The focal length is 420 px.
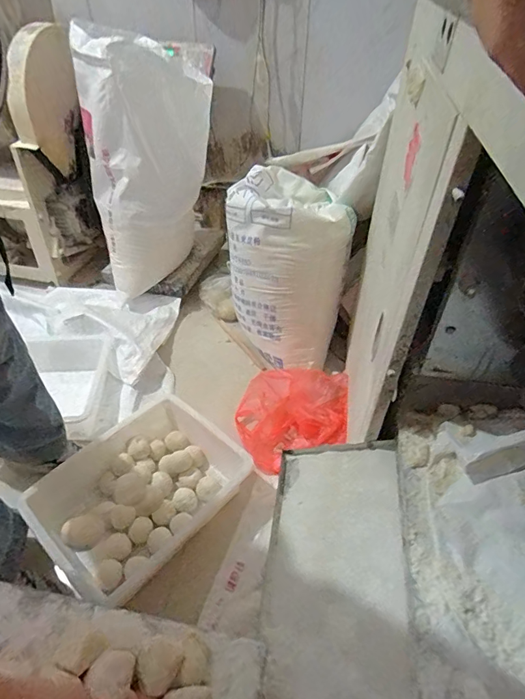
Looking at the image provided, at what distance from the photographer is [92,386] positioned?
4.029ft

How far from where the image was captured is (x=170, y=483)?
1003mm

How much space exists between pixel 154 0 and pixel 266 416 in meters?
1.33

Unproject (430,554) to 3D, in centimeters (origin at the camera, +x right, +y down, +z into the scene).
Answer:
(21.6, 26.3, 54.1)

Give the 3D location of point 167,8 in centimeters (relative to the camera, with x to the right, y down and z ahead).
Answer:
(-29.9, -107.8, 133.3)

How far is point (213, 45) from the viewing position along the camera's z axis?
4.519ft

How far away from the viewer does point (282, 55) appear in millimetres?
1389

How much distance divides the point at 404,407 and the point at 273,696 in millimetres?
445

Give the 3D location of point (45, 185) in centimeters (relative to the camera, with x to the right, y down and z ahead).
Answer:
(-73.9, -56.0, 143.8)

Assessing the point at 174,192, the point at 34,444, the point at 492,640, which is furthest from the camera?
the point at 174,192

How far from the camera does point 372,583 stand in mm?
597

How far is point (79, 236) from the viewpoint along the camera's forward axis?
1.52 meters

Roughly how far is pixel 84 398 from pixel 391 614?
38.21 inches

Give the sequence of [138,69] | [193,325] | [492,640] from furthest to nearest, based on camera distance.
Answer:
[193,325] → [138,69] → [492,640]

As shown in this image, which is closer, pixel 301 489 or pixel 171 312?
pixel 301 489

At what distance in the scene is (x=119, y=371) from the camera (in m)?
1.22

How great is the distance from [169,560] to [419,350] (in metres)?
0.73

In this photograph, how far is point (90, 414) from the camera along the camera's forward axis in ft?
3.83

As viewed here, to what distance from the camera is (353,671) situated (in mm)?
535

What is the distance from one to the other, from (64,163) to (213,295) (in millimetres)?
622

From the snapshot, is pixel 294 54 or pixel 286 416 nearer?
pixel 286 416

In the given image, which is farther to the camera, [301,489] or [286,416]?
[286,416]

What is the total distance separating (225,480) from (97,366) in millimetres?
521
